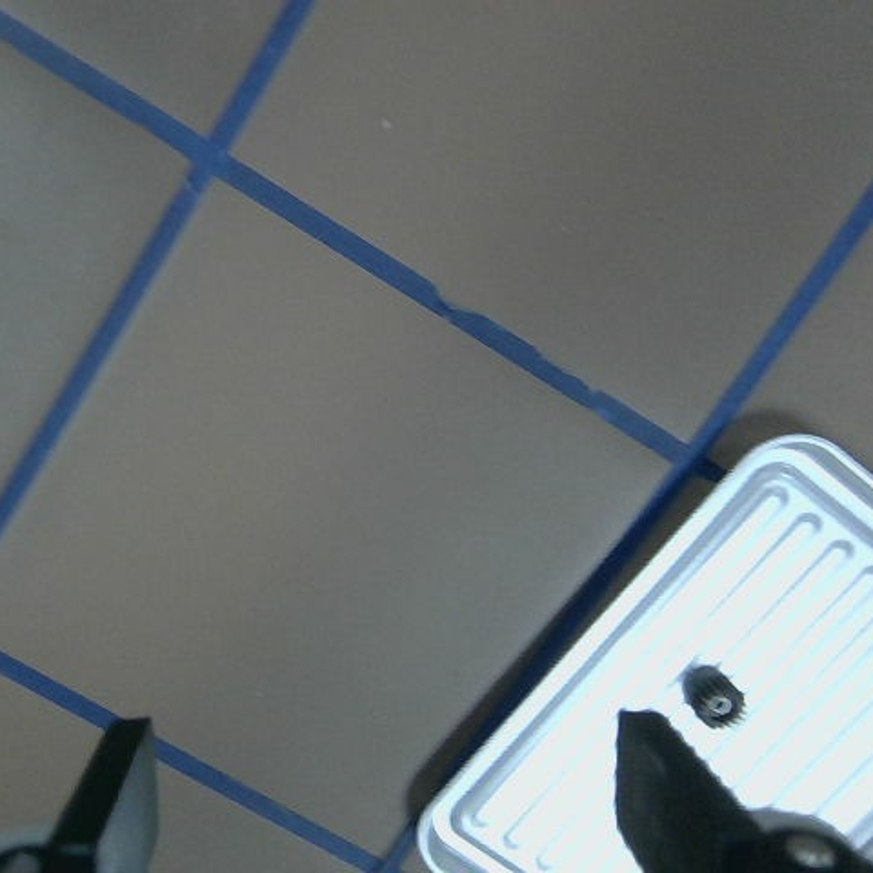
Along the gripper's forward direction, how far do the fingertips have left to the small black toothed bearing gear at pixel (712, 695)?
7.9 in.
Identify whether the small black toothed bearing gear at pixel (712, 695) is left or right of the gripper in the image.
Right.
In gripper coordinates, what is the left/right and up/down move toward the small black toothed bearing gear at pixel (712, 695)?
Right: 6.3 in / down: 2.9 in.
